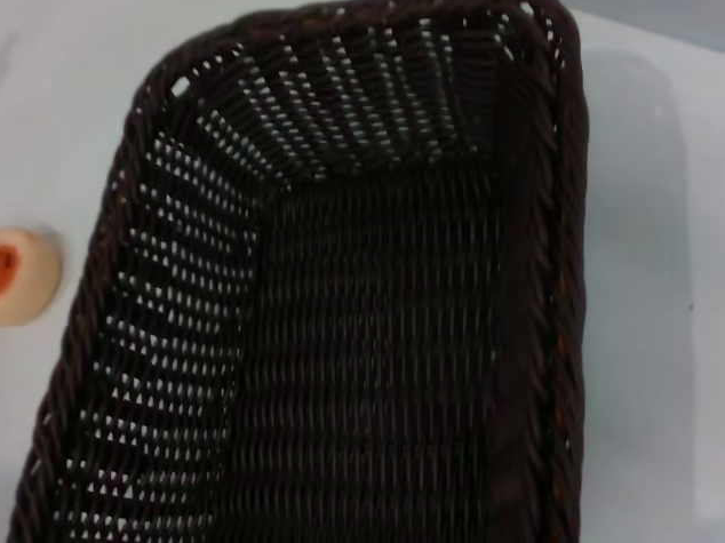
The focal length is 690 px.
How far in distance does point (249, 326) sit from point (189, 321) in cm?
3.5

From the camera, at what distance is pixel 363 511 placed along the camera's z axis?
30.6 cm

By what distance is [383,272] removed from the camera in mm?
345

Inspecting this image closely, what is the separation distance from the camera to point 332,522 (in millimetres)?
310

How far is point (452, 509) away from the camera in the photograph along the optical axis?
0.960 feet

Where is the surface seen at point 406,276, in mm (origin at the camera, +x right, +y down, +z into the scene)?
(22, 2, 340)

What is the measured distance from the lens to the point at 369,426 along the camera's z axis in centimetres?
31.9

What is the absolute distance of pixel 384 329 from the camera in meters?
0.33

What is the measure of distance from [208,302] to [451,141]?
14.6 cm

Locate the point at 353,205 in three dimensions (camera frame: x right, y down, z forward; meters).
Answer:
(-0.005, -0.035, 0.367)

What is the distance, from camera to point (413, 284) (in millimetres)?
337

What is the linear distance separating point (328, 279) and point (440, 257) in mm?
60

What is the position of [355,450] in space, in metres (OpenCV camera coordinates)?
(-0.003, 0.082, 0.317)

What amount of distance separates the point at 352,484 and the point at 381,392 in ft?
0.14

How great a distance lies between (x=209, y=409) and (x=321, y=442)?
0.06 metres

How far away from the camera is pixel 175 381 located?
13.01 inches

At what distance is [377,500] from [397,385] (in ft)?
0.17

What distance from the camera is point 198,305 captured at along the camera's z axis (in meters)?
0.34
